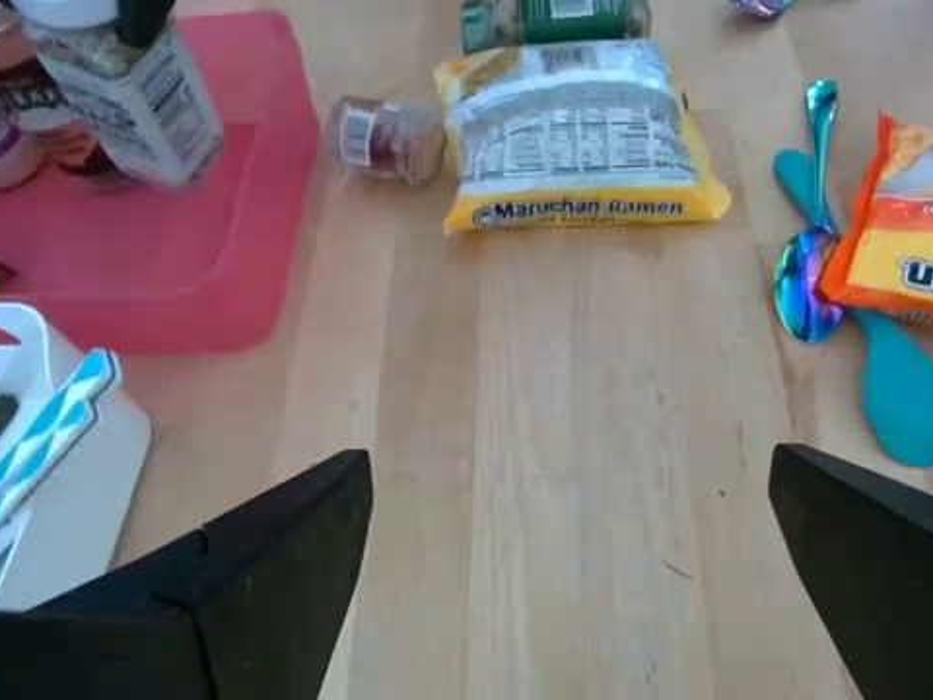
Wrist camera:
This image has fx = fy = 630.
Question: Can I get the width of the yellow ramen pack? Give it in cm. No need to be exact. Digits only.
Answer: 13

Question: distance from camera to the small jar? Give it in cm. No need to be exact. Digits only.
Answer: 34

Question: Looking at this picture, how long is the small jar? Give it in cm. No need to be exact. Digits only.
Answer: 6

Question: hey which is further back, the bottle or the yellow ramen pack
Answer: yellow ramen pack

